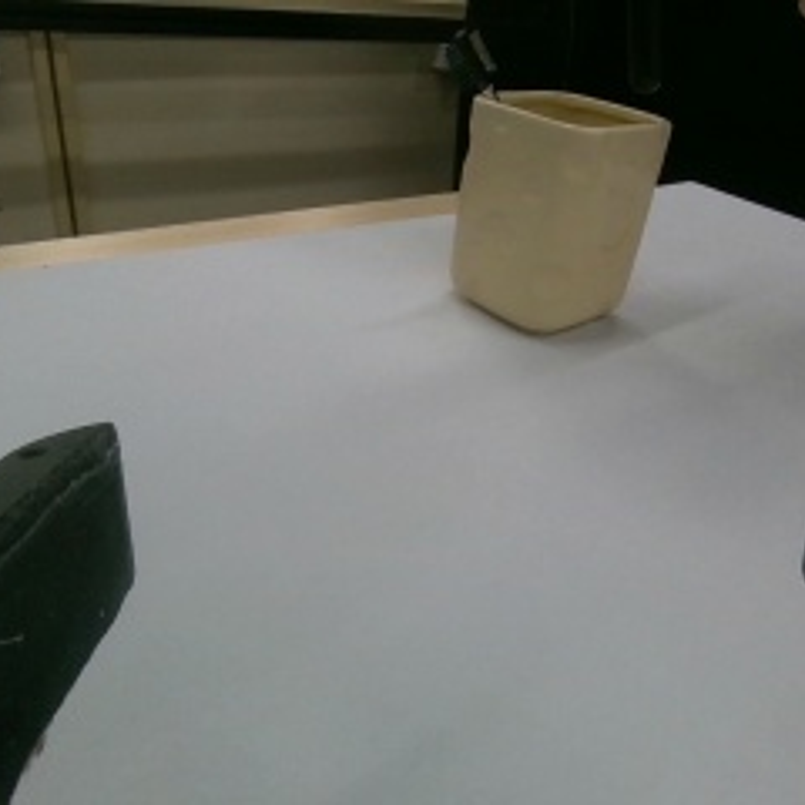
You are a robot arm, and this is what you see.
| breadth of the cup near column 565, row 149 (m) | 0.096 |
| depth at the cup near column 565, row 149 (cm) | 33.4 |
